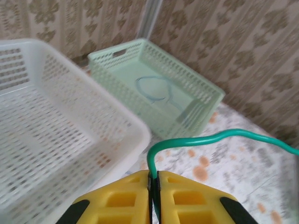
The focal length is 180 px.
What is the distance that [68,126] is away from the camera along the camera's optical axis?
0.391 meters

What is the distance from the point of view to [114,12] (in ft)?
1.875

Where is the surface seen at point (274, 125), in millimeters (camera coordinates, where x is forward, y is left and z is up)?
(674, -459, -50)

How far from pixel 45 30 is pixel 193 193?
49.5 cm

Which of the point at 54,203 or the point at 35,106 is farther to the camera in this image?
the point at 35,106

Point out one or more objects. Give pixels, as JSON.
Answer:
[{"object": "green cable", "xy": [210, 138]}]

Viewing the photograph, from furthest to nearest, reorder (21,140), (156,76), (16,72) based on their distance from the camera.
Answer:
(156,76)
(16,72)
(21,140)

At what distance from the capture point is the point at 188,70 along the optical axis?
1.965 ft

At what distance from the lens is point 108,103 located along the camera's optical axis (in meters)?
0.349

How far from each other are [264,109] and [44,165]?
0.706m

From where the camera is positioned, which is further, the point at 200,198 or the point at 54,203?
the point at 54,203

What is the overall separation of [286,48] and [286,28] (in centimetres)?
5.9

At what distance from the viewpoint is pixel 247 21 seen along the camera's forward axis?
570 millimetres

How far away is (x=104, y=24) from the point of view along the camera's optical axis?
57.0 centimetres

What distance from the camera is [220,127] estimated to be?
57.9cm

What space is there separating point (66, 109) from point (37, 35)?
7.21 inches

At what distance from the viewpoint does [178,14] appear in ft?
2.216

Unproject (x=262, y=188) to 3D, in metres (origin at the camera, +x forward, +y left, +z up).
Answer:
(0.468, -0.290, -0.199)
